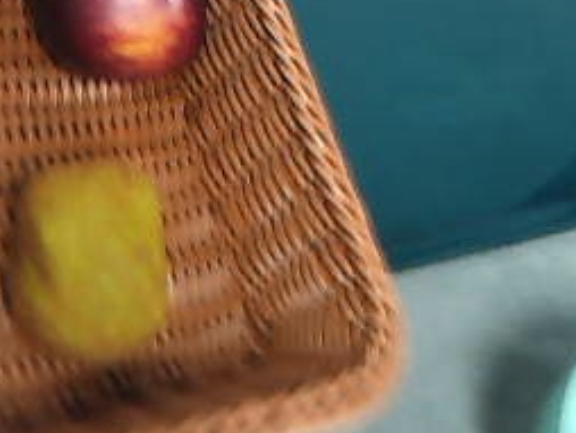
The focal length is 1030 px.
1. Where would you grab the golden oval fruit, its left or right side, to pull it in toward the middle of the image?
right
2. Which side edge, right or left, could the golden oval fruit reach only after the longer sideways trip?
right
